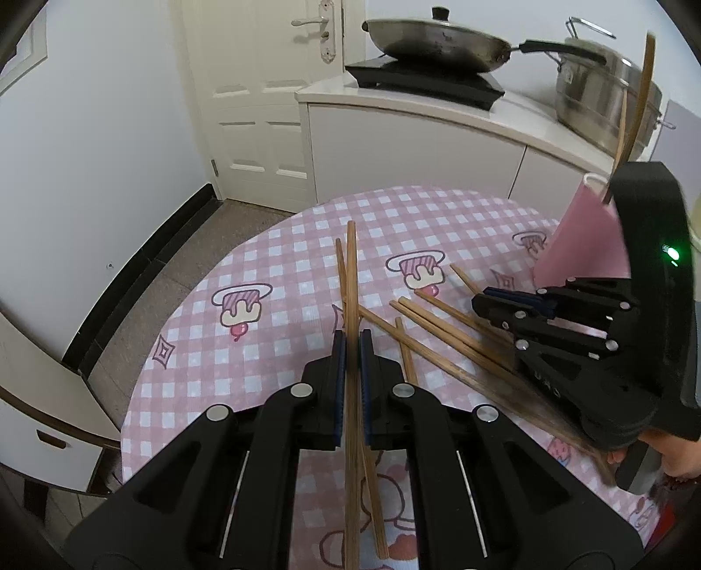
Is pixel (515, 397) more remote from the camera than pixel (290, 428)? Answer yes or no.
Yes.
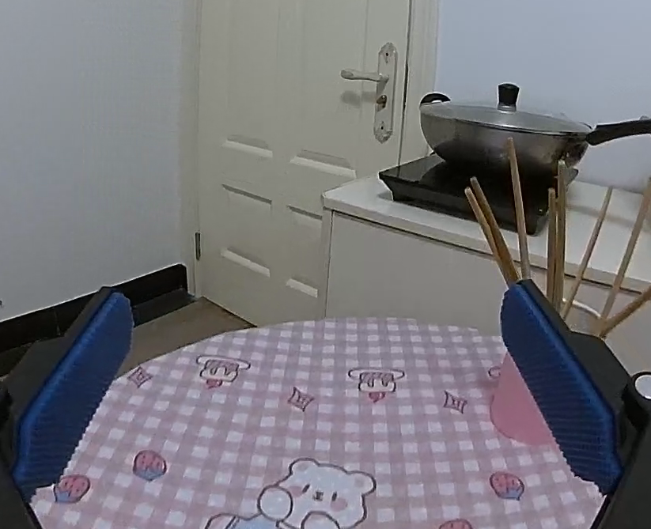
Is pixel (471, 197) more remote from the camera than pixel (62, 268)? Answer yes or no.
No.
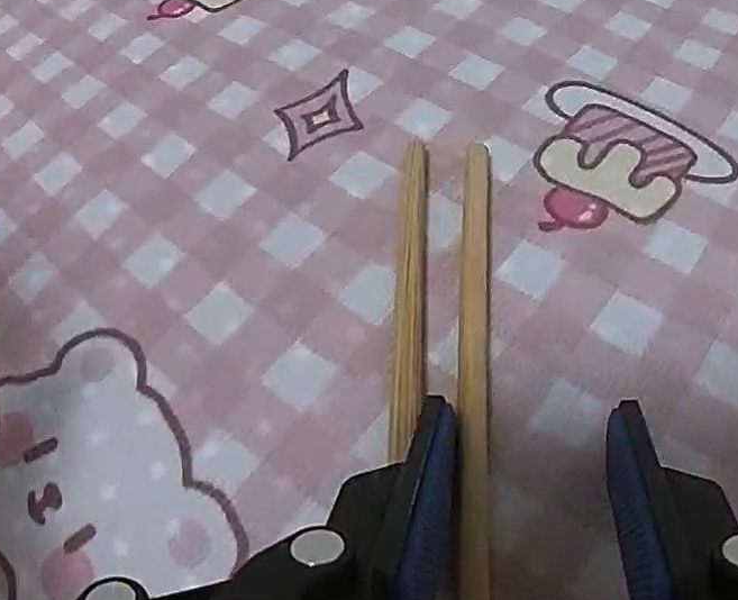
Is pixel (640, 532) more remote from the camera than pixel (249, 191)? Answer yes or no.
No.
